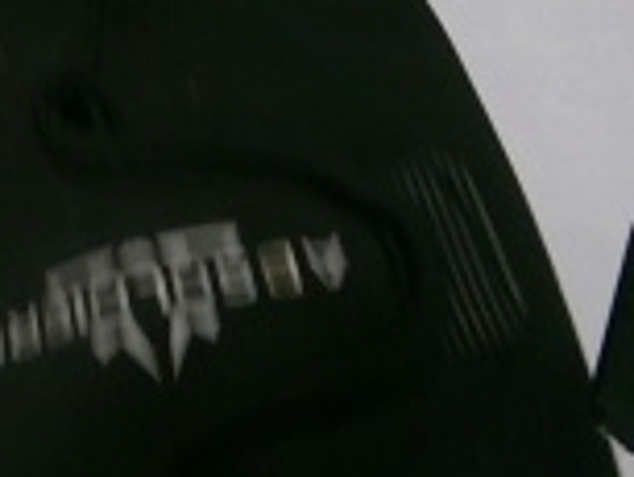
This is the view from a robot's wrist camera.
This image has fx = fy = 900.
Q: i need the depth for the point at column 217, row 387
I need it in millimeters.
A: 102
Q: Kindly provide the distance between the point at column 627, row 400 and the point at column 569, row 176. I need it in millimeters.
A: 108
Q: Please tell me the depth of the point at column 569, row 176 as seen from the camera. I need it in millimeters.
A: 187
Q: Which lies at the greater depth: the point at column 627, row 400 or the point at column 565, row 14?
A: point at column 565, row 14
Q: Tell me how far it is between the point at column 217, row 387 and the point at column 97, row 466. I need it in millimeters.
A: 16
